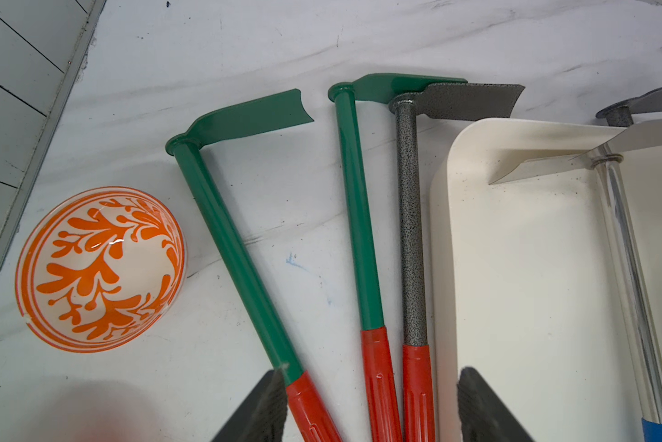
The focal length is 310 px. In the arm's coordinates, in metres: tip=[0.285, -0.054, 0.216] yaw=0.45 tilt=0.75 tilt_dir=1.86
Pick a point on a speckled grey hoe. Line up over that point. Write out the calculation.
Speckled grey hoe: pixel (412, 227)
Where the gripper would land: (325, 325)
Offset right in the picture: about 0.080 m
Offset up in the picture: about 0.086 m
Picture right, in the arm's axes = (cos(yaw), sin(yaw)) = (cos(0.45), sin(0.45)) = (0.900, 0.435)
Picture up, in the arm's axes = (-sin(yaw), cos(yaw)) = (-0.435, 0.900)
Move = offset right * picture right + offset up * picture up = 0.080 * (0.900, 0.435) + 0.086 * (-0.435, 0.900) = (0.035, 0.112) m
Target = tip + move = (0.285, -0.054) + (0.035, 0.112) = (0.320, 0.058) m
Distance to move = sqrt(0.035^2 + 0.112^2) = 0.117 m
Lined up already (within 0.02 m)? 0.117 >= 0.02, so no
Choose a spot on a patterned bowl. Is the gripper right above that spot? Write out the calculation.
Patterned bowl: pixel (101, 268)
Where the gripper would land: (325, 325)
Offset right in the picture: about -0.191 m
Offset up in the picture: about 0.046 m
Picture right, in the arm's axes = (cos(yaw), sin(yaw)) = (cos(0.45), sin(0.45)) = (0.900, 0.435)
Picture up, in the arm's axes = (-sin(yaw), cos(yaw)) = (-0.435, 0.900)
Move = offset right * picture right + offset up * picture up = -0.191 * (0.900, 0.435) + 0.046 * (-0.435, 0.900) = (-0.192, -0.042) m
Target = tip + move = (0.285, -0.054) + (-0.192, -0.042) = (0.093, -0.096) m
Distance to move = sqrt((-0.192)^2 + (-0.042)^2) = 0.197 m
Lined up (within 0.02 m)? 0.197 >= 0.02, so no
